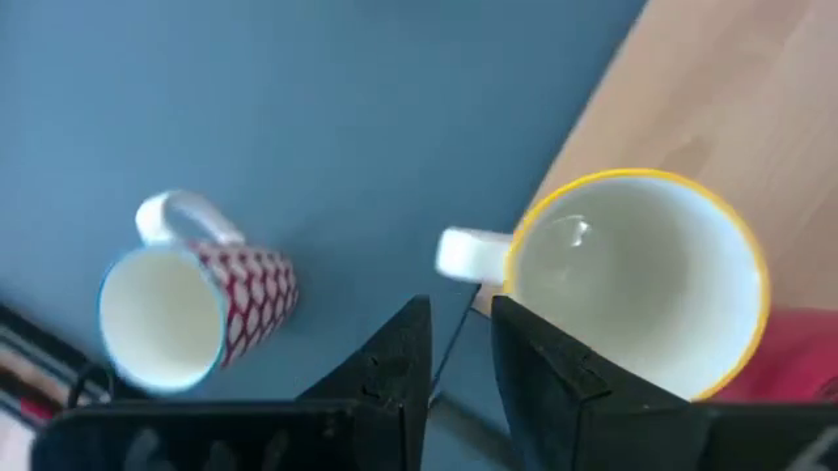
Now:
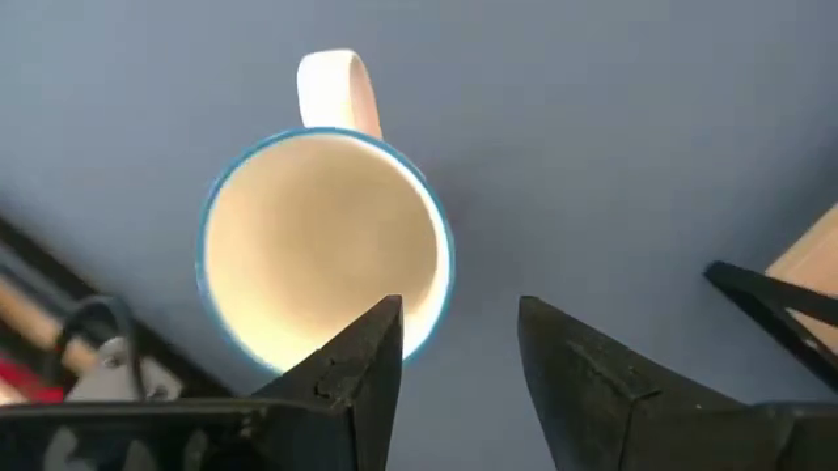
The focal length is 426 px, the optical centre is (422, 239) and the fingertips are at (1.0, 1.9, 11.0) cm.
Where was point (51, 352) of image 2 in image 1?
[63, 407]
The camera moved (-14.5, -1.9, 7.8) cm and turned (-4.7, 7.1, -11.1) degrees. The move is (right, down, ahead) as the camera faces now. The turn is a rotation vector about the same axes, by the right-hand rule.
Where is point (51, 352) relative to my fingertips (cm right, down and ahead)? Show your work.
In image 1: (63, 407)
Lens distortion: small
Corrected for the turn = (63, 407) rotated by (4.7, -7.1, 11.1) degrees = (-54, 303)
Parallax in x = -54 - 51 = -105 px
Pixels from centre = -54 - 422 = -476 px
Depth = (focal length * move right - pixels from centre * move ahead) / parallax = (426 * (-14.5) - (-476) * 7.8) / (-105) = (-6177 - (-3712.8)) / (-105) = -2464.2 / (-105) = 23.5 cm
Right of the camera ≈ -20.8 cm
Down from the camera ≈ 6.4 cm
From the fingertips = (right, down, depth) - fingertips = (-20.8, 6.4, 23.5) - (1.0, 1.9, 11.0) = (-21.8, 4.5, 12.5) cm
Is that point where the fingertips would close? no
